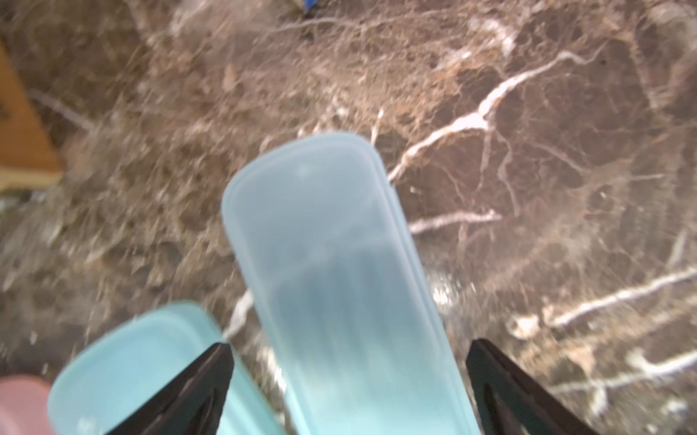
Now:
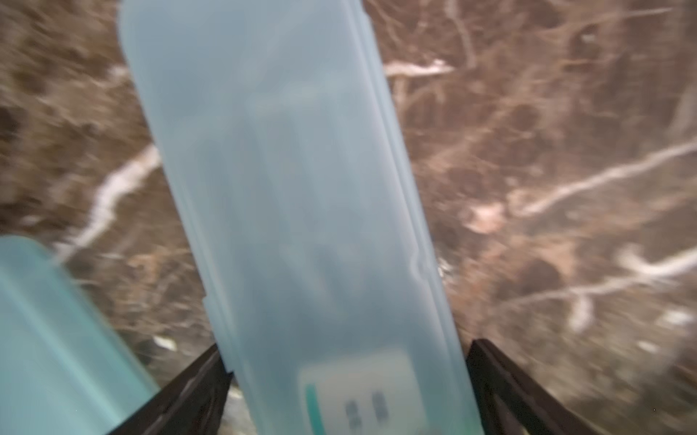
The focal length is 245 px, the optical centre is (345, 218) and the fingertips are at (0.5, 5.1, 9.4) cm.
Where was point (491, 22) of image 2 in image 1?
[531, 183]
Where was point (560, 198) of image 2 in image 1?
[582, 312]
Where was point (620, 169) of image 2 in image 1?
[629, 291]
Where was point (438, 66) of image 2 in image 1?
[491, 214]
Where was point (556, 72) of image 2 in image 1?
[579, 219]
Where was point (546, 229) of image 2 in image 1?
[572, 336]
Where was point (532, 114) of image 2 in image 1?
[561, 250]
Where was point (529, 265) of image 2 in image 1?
[558, 363]
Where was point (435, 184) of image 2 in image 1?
[487, 301]
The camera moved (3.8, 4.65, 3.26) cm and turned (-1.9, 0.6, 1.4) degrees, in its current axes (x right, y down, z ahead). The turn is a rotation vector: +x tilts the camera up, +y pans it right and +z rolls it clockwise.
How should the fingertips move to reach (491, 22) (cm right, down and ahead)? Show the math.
Same point in image 1: (531, 183)
Lens distortion: small
Corrected for the turn = (531, 183) rotated by (1.9, -0.6, -1.4) degrees = (527, 170)
Parallax in y = 170 - 22 = 148 px
Pixels from centre = 170 - 218 = -48 px
Depth = (focal length × move down - pixels from centre × move ahead) / parallax = (245 × 4.65 - (-48) × 3.26) / 148 = (1139.25 - (-156.48)) / 148 = 1295.73 / 148 = 8.8 cm
Right of the camera ≈ 5.3 cm
Down from the camera ≈ -6.6 cm
Offset = (right, down, depth) - fingertips = (5.3, -6.6, 8.8) - (0.5, 5.1, 9.4) = (4.8, -11.7, -0.6) cm
Between the fingers? no
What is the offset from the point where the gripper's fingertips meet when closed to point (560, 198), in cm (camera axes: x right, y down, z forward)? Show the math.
Same point in image 1: (582, 312)
Lens distortion: small
Corrected for the turn = (582, 312) rotated by (1.9, -0.6, -1.4) degrees = (576, 296)
Parallax in y = 296 - 198 = 98 px
Pixels from centre = 296 - 218 = 78 px
Depth = (focal length × move down - pixels from centre × move ahead) / parallax = (245 × 4.65 - 78 × 3.26) / 98 = (1139.25 - 254.28) / 98 = 884.97 / 98 = 9.0 cm
Right of the camera = (x - centre x) × depth / focal length = (560 - 345) × 9.0 / 245 = 7.9 cm
Down from the camera = (y - centre y) × depth / focal length = (198 - 218) × 9.0 / 245 = -0.7 cm
Offset = (right, down, depth) - fingertips = (7.9, -0.7, 9.0) - (0.5, 5.1, 9.4) = (7.4, -5.8, -0.4) cm
Between the fingers? no
